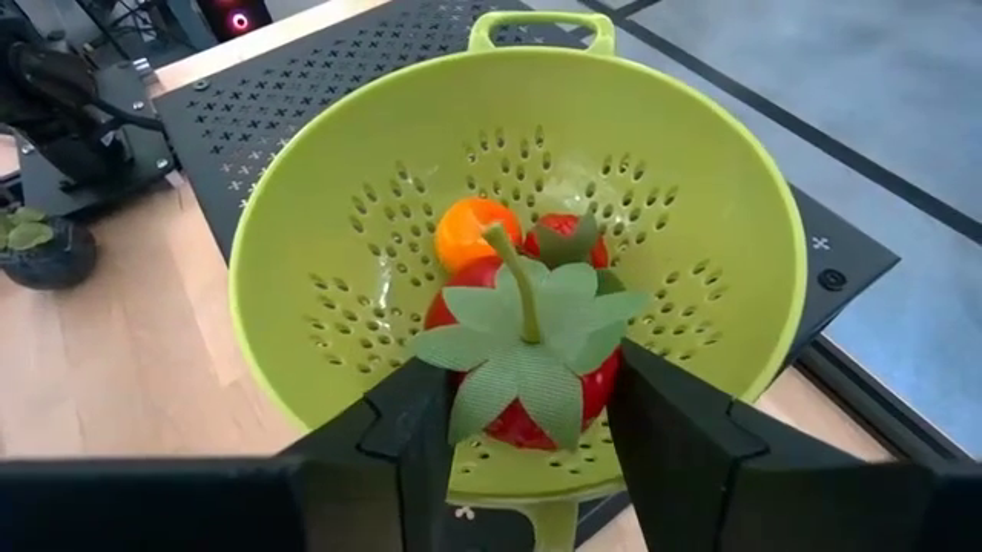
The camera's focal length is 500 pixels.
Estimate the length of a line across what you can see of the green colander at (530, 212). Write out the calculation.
Physical size ≈ 15.2 cm
Endpoints: (238, 231), (791, 196)
Size in pixels = √((791 − 238)² + (231 − 196)²) = 554 px
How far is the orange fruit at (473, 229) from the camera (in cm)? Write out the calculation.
Physical size ≈ 3.0 cm
Endpoints: (437, 245), (511, 213)
Size in pixels = √((511 − 437)² + (245 − 213)²) = 81 px
Distance from the camera = focal length × physical size ÷ size in pixels = 500 × 3.0 ÷ 81 = 18.5 cm
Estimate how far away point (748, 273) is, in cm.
13.8
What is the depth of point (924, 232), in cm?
134.6
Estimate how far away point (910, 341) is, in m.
1.186
